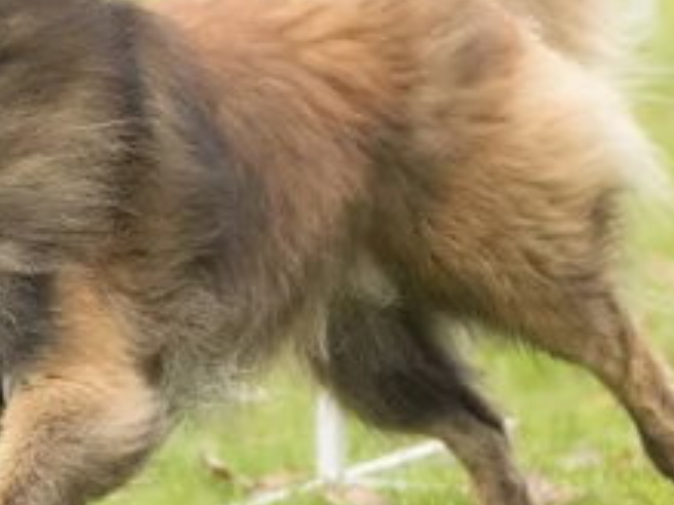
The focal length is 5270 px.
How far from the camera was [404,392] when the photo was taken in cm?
1270

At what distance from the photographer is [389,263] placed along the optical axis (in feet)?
39.7

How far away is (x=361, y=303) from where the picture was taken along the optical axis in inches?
484

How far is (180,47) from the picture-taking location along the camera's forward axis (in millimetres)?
11349

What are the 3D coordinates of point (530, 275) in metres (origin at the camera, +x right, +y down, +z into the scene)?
(0.45, 0.05, 12.18)

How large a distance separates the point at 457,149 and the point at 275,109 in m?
0.65

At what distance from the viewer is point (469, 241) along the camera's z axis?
1201 cm

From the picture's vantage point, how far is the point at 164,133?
10.9 metres

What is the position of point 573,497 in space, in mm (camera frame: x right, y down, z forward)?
(598, 618, 13345)

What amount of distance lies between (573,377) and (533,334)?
12.7 ft

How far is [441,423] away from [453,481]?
3.94ft

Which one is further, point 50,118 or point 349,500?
point 349,500

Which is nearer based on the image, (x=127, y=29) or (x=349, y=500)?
(x=127, y=29)

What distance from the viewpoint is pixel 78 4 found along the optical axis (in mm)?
10943

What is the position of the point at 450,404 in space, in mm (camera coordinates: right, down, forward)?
(275, 368, 12754)

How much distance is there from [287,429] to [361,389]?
2.63m

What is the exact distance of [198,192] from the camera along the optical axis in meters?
11.0

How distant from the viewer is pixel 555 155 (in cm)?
1220

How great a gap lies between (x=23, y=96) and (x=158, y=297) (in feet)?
1.68

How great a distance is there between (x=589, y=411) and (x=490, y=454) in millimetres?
2730
